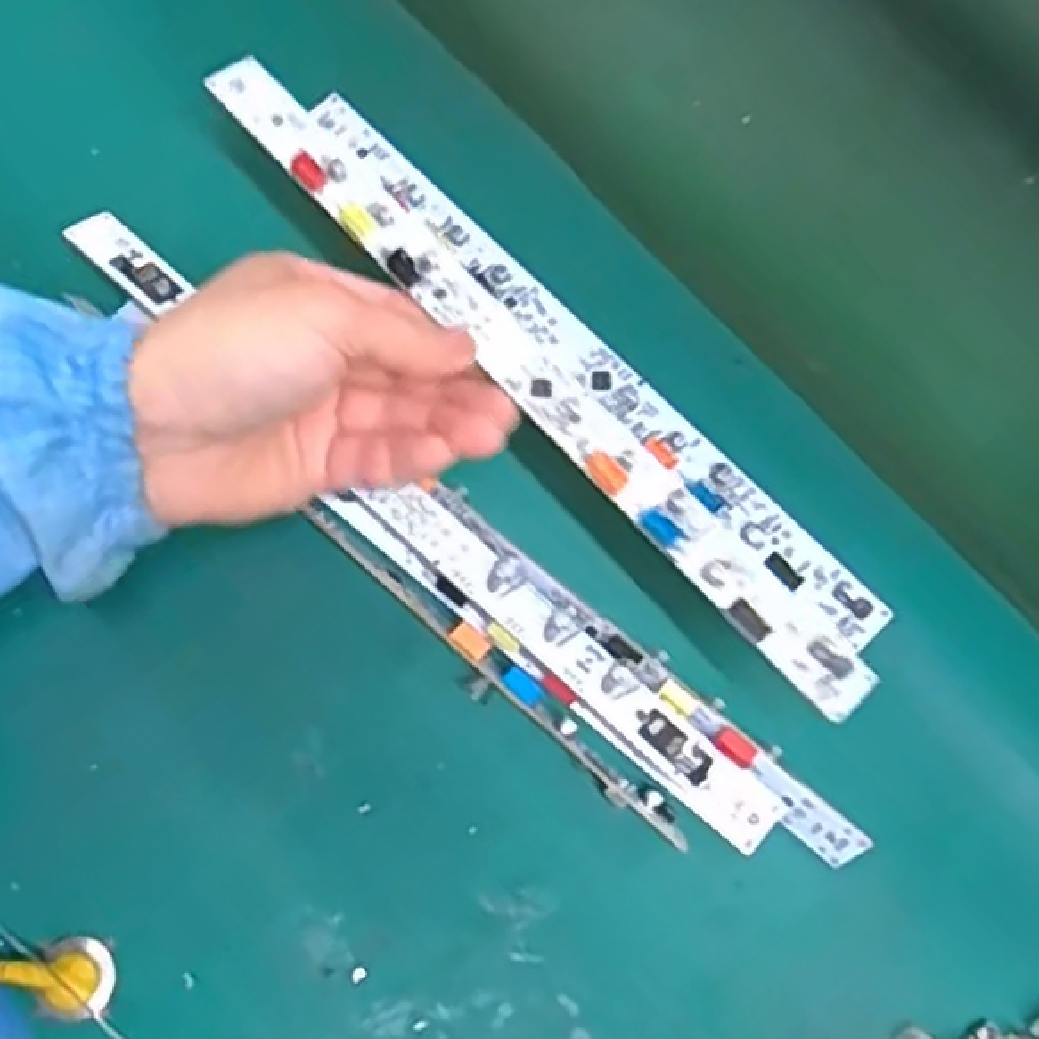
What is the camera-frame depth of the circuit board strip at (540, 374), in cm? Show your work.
Opposite edges: (247, 57), (878, 684)
Physical size across the view ≈ 28.5 cm
Size in the image = √((878 − 247)² + (684 − 57)²) = 890 px
Focal length ≈ 1160 px
Depth = focal length × physical size ÷ size in the image = 1160 × 28.5 ÷ 890 = 37.1 cm
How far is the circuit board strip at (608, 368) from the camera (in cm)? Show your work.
Opposite edges: (314, 107), (877, 636)
Physical size across the view ≈ 29.1 cm
Size in the image = √((877 − 314)² + (636 − 107)²) = 773 px
Depth = focal length × physical size ÷ size in the image = 1160 × 29.1 ÷ 773 = 43.7 cm
